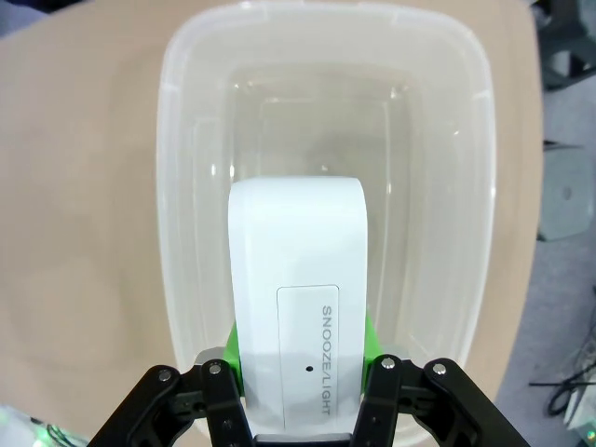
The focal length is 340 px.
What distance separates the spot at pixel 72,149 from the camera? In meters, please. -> 0.294 meters
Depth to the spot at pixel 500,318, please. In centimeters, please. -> 32.3 centimeters
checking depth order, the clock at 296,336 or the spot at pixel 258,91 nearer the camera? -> The clock at 296,336
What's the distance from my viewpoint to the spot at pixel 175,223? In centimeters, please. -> 21.3 centimeters
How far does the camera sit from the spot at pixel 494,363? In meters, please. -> 0.336 meters
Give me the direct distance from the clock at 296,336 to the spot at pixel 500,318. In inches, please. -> 12.5 inches
